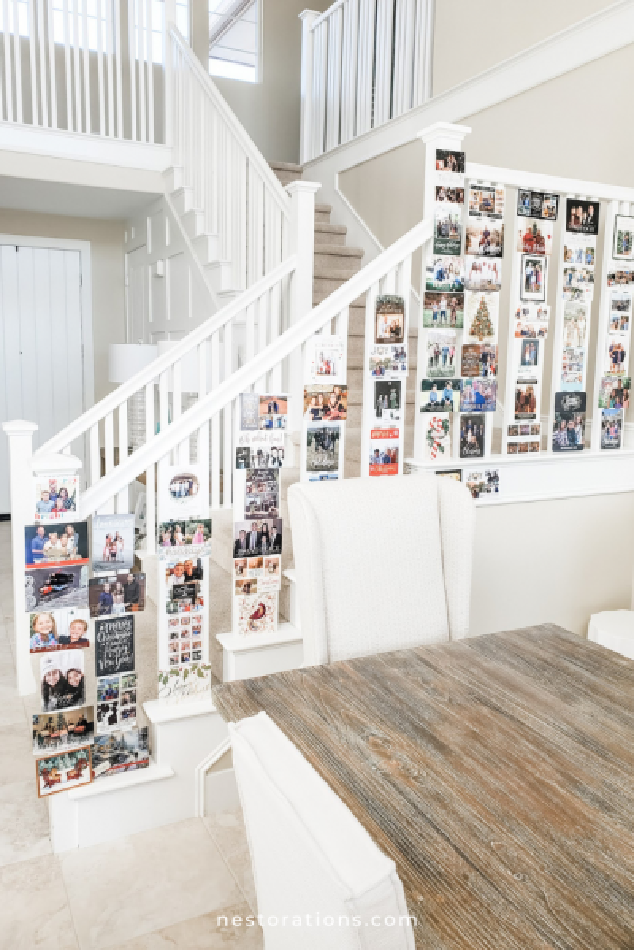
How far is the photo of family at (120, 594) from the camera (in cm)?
204.8
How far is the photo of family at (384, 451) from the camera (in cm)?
243.0
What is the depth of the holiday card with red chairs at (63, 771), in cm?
210.7
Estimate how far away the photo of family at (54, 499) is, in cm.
195.5
